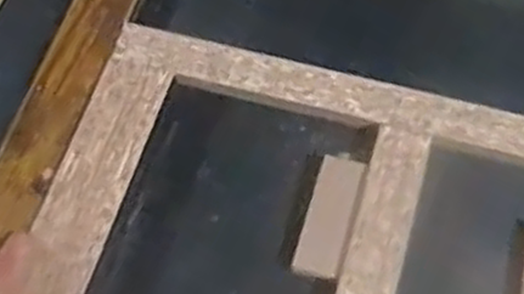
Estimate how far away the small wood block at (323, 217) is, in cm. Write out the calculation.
Endpoints: (346, 155), (312, 279)
True size ≈ 8.6 cm
Size in the image = √((346 − 312)² + (279 − 155)²) = 129 px
Focal length ≈ 860 px
Distance from the camera = focal length × true size ÷ size in the image = 860 × 8.6 ÷ 129 = 57.3 cm
